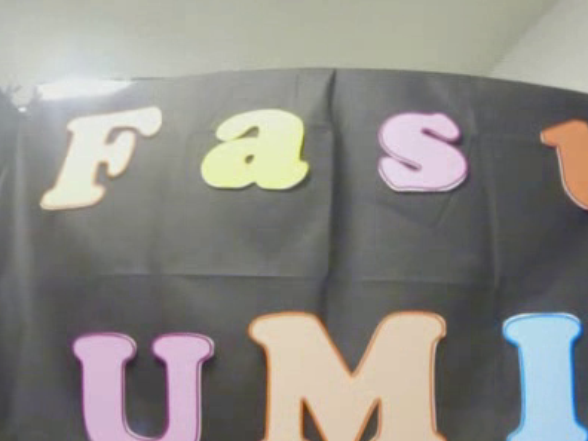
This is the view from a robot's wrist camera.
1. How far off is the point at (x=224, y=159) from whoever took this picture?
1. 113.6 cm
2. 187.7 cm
1
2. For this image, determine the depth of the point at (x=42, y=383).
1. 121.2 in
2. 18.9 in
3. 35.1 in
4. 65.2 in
3
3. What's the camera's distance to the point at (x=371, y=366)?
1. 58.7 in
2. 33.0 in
2
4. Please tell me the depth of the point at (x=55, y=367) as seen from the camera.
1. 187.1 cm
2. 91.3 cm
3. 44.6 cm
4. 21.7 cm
2
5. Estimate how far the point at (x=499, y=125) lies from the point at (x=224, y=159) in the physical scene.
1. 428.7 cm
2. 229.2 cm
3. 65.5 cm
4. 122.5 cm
3
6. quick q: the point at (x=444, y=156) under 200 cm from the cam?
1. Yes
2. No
1
